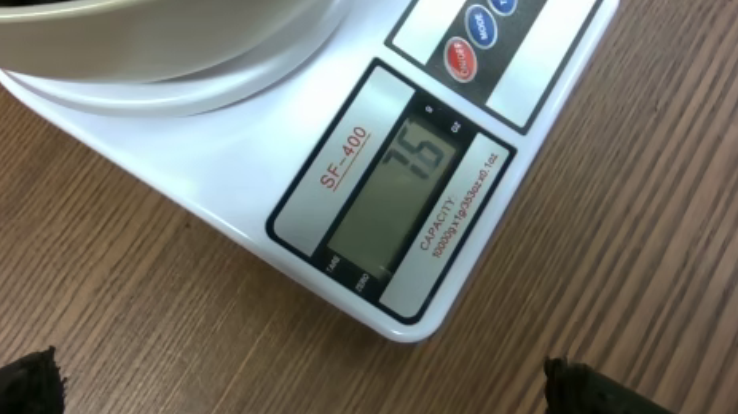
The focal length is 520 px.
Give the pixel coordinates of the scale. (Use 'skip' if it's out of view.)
(x=443, y=187)
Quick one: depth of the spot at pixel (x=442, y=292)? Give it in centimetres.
16.4
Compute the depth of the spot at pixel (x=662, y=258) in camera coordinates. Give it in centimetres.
19.2
